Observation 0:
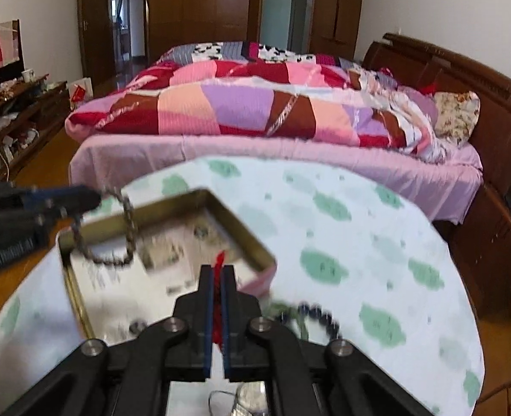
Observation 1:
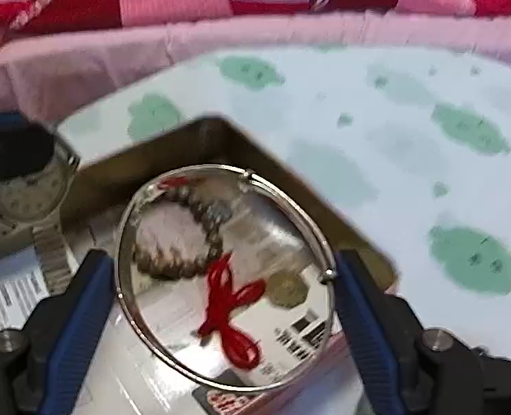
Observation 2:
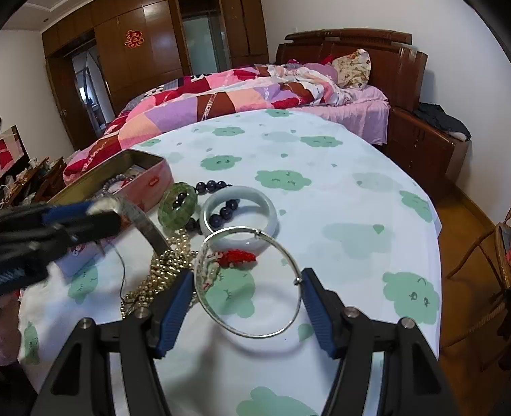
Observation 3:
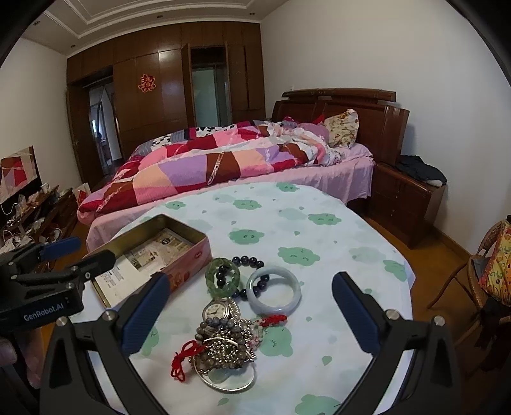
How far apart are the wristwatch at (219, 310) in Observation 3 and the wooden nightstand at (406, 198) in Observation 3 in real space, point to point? 1372 mm
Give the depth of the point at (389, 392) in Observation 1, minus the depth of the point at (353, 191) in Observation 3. -1157 mm
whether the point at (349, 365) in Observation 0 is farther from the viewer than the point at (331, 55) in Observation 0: No
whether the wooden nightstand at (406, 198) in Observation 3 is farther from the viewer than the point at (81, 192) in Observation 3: No
